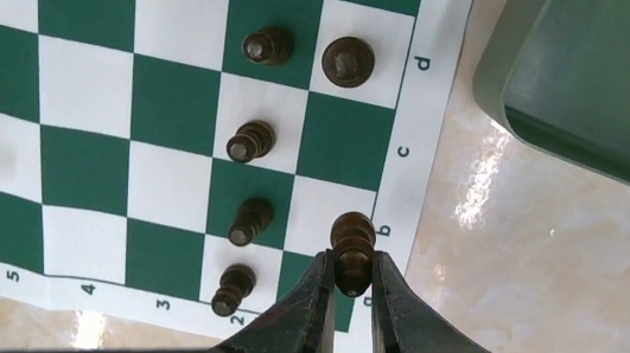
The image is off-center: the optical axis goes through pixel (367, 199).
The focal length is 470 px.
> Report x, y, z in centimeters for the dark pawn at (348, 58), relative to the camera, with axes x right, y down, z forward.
(-0.6, -4.2, 13.8)
